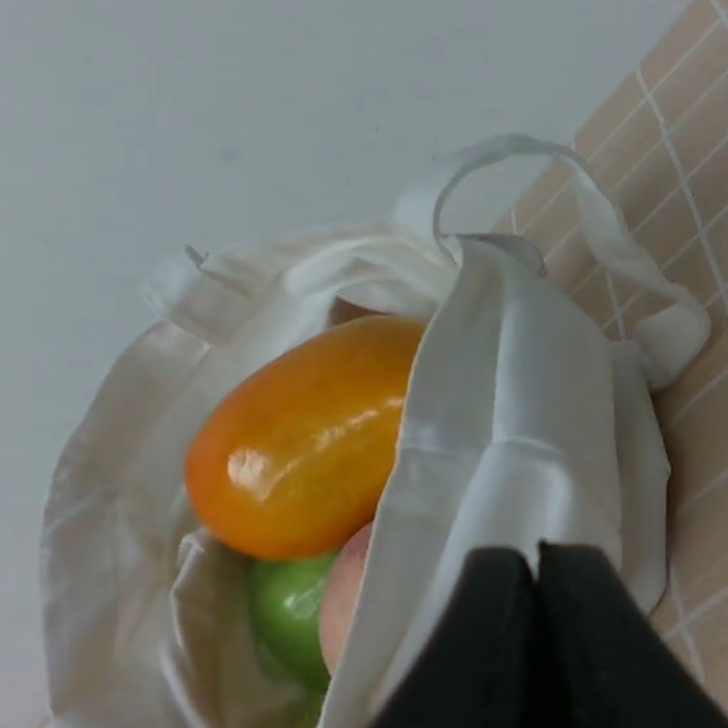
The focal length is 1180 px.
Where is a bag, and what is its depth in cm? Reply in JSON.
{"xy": [531, 460], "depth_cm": 33.3}
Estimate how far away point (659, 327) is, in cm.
42.5
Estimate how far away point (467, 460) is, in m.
0.34
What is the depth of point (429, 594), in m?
0.33
